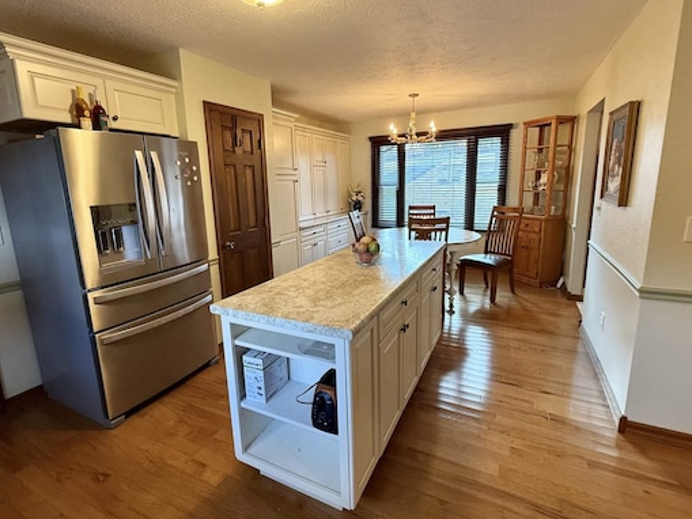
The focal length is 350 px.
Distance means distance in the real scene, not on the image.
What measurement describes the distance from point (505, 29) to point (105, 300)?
3.00 metres

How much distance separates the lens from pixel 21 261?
6.84 ft

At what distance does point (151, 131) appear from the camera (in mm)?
2323

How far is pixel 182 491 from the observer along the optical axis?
1648 millimetres

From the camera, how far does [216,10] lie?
1.87 m

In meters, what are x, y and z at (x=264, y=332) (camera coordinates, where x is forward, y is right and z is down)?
(1.61, -0.38, 0.33)

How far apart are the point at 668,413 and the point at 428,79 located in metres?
3.07

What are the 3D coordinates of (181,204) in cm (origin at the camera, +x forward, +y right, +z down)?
(231, -113, -38)

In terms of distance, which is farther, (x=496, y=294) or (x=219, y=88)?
(x=496, y=294)

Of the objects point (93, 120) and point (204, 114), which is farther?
point (204, 114)

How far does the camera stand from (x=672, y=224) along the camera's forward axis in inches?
69.9

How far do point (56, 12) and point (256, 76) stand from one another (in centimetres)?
151

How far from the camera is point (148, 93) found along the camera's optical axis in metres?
2.28

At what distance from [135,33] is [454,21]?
2.02 metres

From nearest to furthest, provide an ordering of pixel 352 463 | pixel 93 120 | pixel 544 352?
1. pixel 352 463
2. pixel 93 120
3. pixel 544 352

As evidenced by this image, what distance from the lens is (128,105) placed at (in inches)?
85.0

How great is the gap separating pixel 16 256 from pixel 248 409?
6.04ft

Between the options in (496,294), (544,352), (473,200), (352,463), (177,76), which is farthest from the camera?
(473,200)

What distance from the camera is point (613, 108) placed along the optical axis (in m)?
2.63

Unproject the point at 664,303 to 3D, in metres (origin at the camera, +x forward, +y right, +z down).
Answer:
(1.86, 1.58, 0.21)

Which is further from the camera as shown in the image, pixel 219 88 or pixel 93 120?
pixel 219 88

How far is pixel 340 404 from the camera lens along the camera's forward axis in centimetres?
137

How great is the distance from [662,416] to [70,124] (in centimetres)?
363
